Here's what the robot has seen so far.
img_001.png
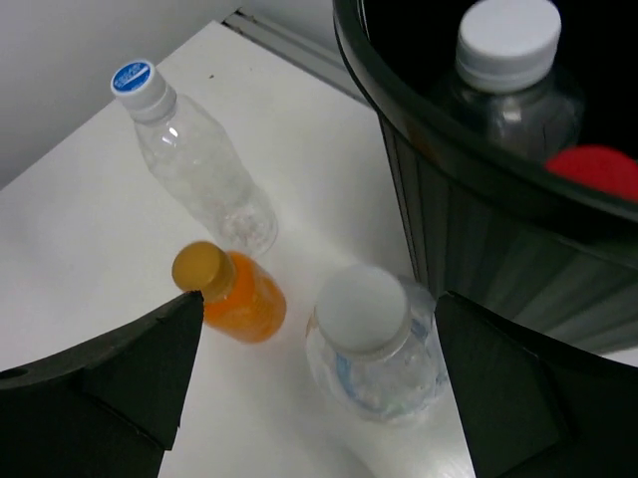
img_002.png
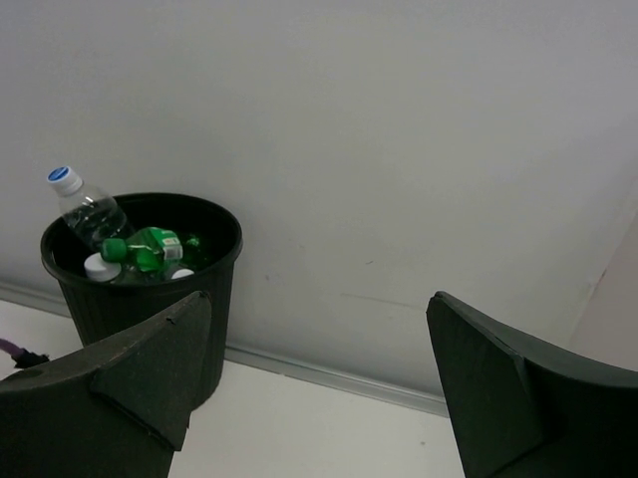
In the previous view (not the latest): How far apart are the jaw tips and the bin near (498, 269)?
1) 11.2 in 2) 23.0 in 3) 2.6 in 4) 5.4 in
3
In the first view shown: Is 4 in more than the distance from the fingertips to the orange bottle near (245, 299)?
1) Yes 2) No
2
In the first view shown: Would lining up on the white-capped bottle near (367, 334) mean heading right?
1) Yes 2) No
1
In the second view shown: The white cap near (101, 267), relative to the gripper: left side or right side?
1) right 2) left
2
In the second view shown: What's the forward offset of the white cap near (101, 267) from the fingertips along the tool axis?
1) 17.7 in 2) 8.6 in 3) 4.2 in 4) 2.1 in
2
